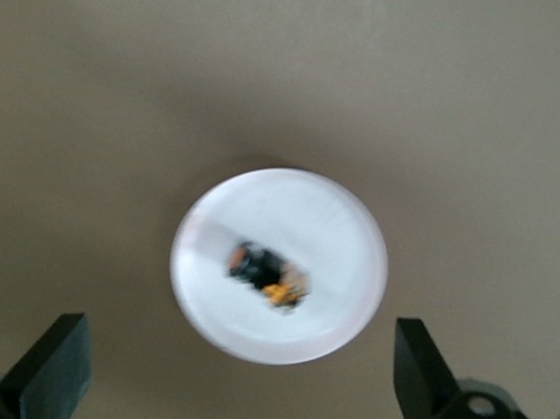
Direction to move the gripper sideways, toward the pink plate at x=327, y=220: right.
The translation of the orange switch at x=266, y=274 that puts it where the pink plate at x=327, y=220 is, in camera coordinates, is 5.4 cm right, 4.2 cm up and 2.3 cm forward.
